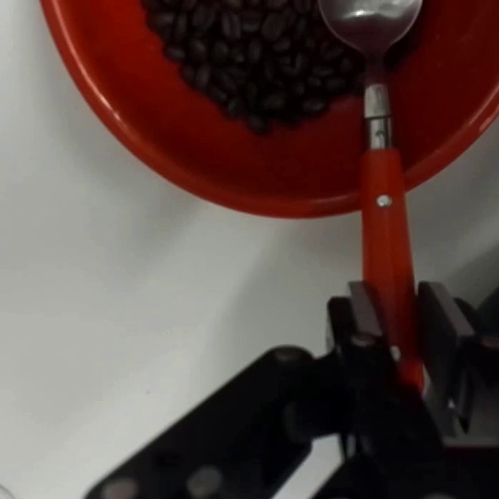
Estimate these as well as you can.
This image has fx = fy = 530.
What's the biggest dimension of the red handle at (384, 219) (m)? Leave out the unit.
0.066

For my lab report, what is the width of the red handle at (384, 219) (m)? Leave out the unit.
0.016

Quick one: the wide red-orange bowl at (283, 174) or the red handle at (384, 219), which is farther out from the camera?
wide red-orange bowl

